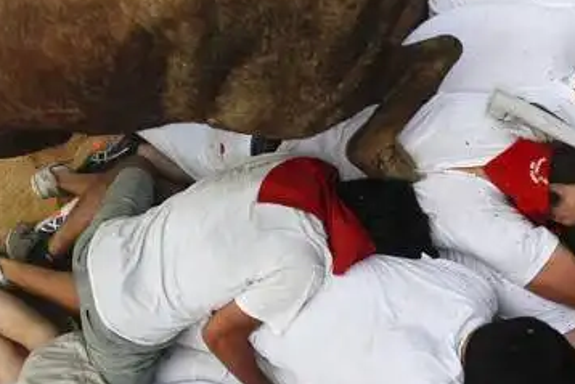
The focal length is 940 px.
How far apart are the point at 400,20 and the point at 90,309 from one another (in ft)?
5.44

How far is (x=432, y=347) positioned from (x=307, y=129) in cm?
88

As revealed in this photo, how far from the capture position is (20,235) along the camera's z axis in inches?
176

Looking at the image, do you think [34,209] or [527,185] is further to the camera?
[34,209]

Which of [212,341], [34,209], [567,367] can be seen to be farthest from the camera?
[34,209]

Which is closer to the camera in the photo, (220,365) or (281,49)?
(281,49)

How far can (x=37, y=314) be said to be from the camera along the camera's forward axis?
169 inches

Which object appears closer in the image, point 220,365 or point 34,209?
point 220,365

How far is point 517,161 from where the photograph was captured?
3.43m

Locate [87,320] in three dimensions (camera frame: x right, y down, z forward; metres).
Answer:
(-0.81, 0.52, 3.77)

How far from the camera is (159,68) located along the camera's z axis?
121 inches

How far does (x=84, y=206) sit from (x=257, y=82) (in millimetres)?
1505

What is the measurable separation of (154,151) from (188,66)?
1.44 metres

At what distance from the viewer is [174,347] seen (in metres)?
3.93

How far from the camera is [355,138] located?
3694mm

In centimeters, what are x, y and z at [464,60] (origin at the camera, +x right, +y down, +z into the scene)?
(71, -53, 378)

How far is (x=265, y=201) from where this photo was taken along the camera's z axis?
339cm

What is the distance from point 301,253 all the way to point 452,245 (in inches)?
24.1

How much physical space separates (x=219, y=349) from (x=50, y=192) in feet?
4.93

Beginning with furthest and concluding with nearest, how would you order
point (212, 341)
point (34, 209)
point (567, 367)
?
point (34, 209)
point (212, 341)
point (567, 367)

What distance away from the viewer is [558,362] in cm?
295

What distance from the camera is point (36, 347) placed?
414 cm

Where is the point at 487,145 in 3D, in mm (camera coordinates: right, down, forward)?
(725, -172, 3476)
